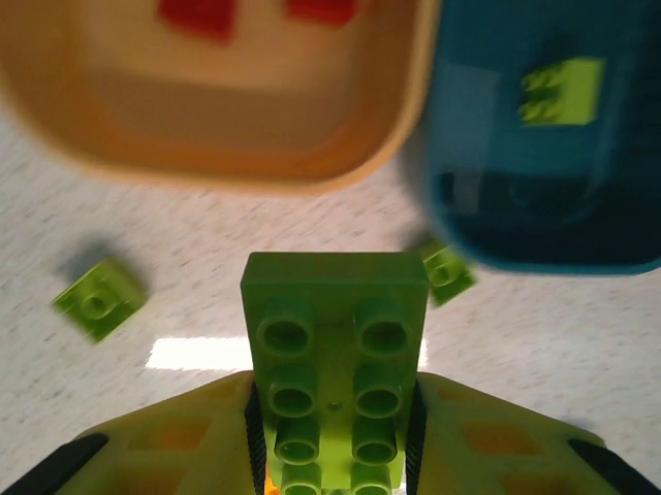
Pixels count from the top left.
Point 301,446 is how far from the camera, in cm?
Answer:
8.1 cm.
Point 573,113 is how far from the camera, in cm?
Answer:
21.2 cm.
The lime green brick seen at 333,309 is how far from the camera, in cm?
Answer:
6.6 cm.
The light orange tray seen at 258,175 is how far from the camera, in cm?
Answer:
16.5 cm.
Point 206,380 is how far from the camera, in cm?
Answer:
24.7 cm.
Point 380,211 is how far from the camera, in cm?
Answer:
24.2 cm.
